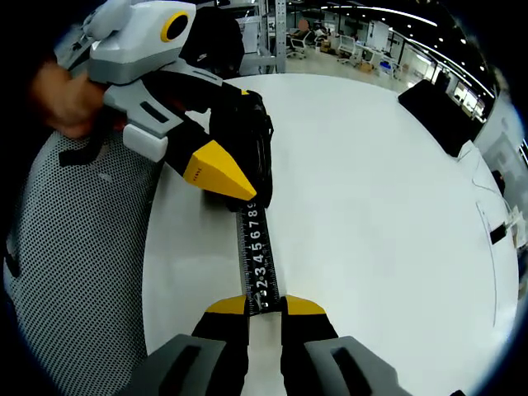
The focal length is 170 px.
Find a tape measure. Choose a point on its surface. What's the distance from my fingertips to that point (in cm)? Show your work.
Where the fingertips would meet: at (270, 289), depth ≈ 12.5 cm
Tape measure: at (257, 267), depth ≈ 11.5 cm
Forward = object depth − fingertip depth = 11.5 − 12.5 = -1.0 cm
Right of the fingertips ≈ -0.9 cm
Down from the fingertips ≈ -2.2 cm
Straight-line distance = √(forward² + right² + down²) = √((-1.0)² + (-0.9)² + (-2.2)²) = 2.6 cm
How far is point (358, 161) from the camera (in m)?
0.19
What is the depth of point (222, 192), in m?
0.12
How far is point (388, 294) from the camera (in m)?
0.12
